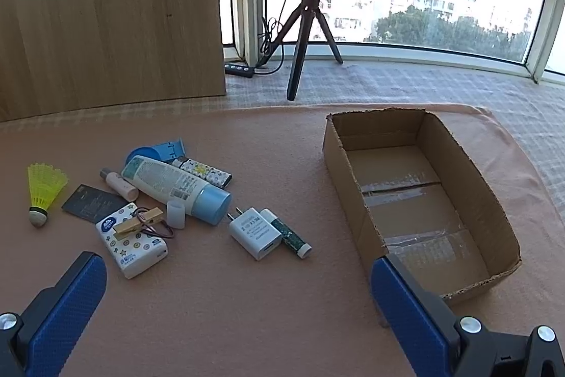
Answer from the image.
What is the direct line distance between the blue cap at <211, 205> and the wooden clothespin at <137, 223>?
A) 3.3 inches
B) 6.2 inches
Answer:
A) 3.3 inches
Edge to edge, how wide is the white charger plug at <251, 230>?
A) 2.9 inches
B) 4.3 inches
C) 2.0 inches
Answer:
C) 2.0 inches
Test: the blue cap at <211, 205> width greater than 0.8 inches?
A) No
B) Yes
Answer:
B) Yes
